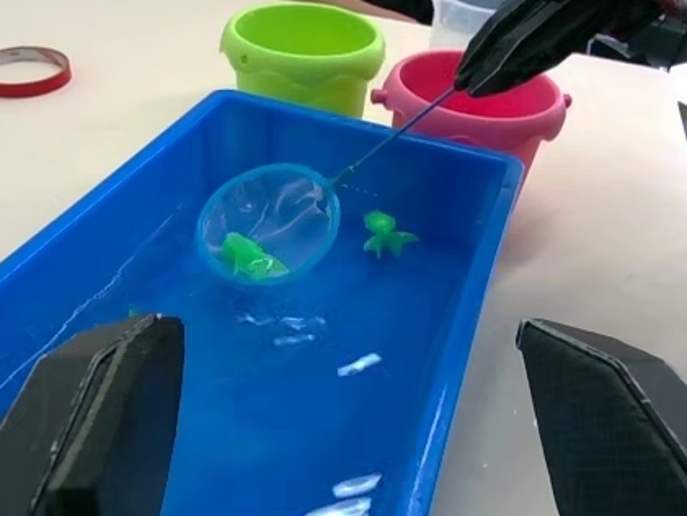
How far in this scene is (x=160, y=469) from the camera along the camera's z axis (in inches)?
3.19

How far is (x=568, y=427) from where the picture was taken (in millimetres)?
83

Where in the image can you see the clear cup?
(472, 8)

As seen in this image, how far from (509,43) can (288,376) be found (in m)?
0.182

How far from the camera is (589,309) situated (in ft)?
1.234

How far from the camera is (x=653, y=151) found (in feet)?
1.868

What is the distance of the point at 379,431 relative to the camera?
0.280 meters

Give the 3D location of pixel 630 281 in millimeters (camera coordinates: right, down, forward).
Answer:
(182, 15, 407)

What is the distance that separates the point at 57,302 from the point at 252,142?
0.529 ft

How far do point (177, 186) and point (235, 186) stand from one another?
0.033 metres

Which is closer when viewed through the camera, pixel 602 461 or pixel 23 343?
pixel 602 461

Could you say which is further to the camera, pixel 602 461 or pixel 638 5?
pixel 638 5

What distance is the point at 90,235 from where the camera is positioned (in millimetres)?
293

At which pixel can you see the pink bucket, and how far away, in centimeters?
(508, 123), 36.4 centimeters

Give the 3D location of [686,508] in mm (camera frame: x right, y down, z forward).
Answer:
(33, 24, 60)

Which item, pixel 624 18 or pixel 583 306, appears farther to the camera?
pixel 583 306

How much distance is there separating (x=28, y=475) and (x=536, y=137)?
36.3 centimetres

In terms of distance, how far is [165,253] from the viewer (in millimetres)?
351

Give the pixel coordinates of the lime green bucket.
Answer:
[302,49]

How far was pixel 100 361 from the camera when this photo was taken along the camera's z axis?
0.071 m
